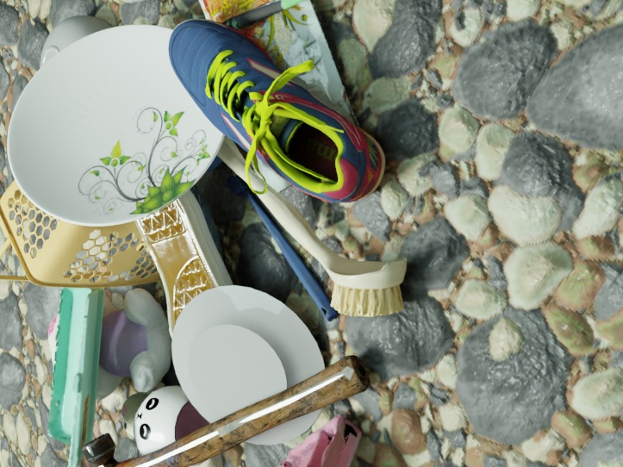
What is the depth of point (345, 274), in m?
0.694
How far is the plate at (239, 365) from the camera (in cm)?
78.1
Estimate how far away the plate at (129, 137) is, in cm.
79.1
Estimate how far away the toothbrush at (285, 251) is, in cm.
77.7
